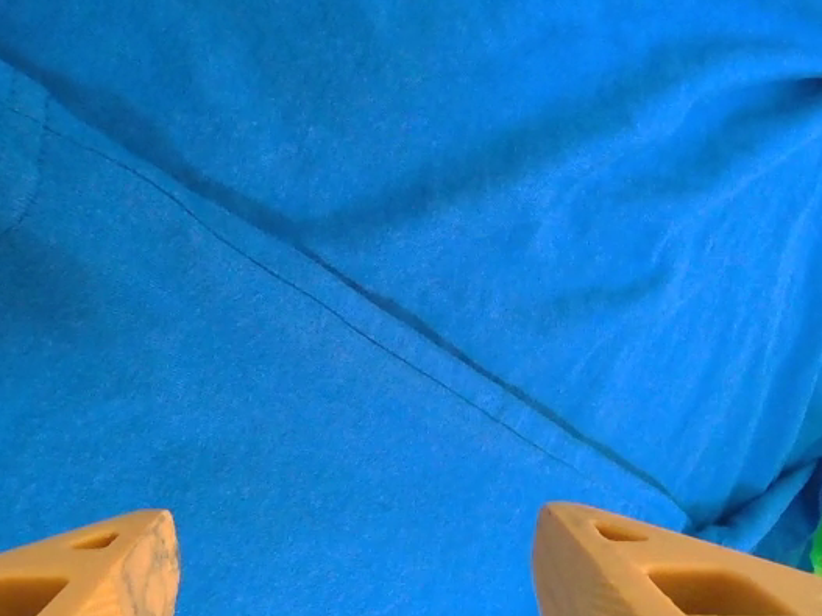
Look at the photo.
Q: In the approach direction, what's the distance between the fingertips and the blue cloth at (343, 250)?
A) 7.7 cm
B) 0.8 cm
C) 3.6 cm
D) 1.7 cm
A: A
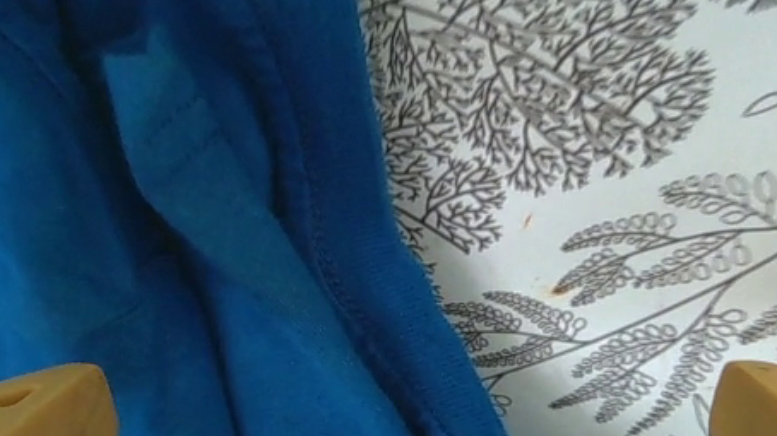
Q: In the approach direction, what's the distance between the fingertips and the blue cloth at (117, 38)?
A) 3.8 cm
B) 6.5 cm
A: A
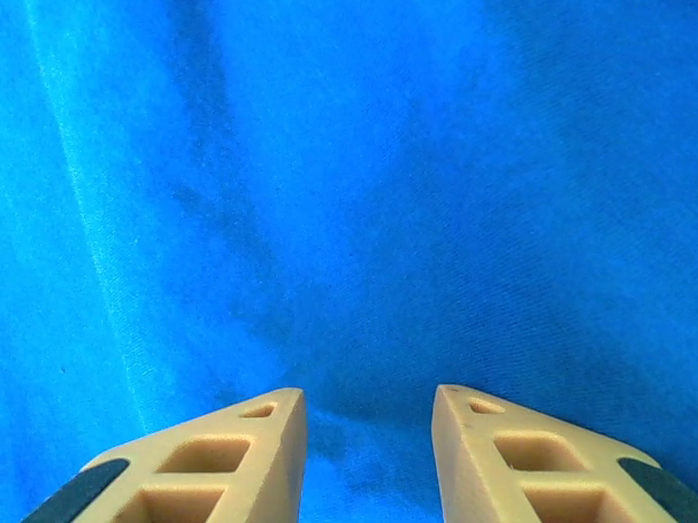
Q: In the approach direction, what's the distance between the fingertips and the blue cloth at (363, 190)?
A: 1.8 cm
